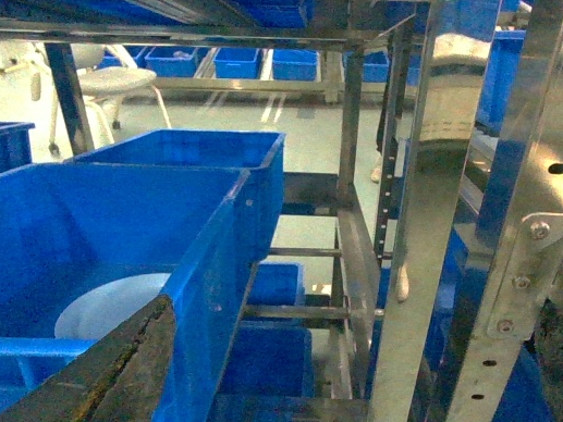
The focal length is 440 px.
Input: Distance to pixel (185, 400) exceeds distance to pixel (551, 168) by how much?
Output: 0.078 metres.
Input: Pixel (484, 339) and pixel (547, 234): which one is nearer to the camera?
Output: Pixel (547, 234).
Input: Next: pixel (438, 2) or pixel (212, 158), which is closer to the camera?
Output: Pixel (438, 2).
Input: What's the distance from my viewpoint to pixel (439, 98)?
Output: 0.249 metres.
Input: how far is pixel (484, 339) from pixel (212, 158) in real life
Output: 0.928 metres.
